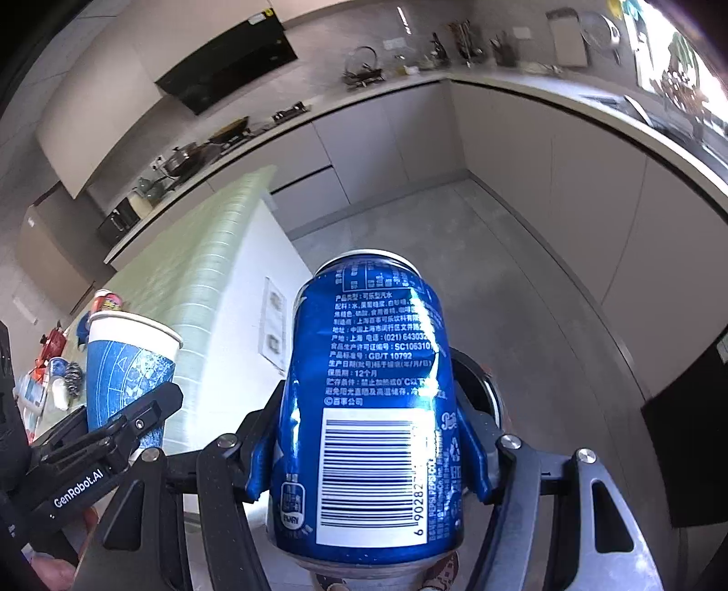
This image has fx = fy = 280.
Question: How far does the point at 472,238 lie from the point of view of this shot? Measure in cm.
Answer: approximately 138 cm

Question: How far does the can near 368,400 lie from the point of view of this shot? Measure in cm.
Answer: approximately 8 cm

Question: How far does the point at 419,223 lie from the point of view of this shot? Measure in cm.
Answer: approximately 160 cm

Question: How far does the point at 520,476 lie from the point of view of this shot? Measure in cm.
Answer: approximately 6 cm

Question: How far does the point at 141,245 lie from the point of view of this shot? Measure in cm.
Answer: approximately 160 cm

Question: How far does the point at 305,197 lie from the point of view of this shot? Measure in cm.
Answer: approximately 170 cm

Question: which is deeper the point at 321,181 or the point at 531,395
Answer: the point at 321,181

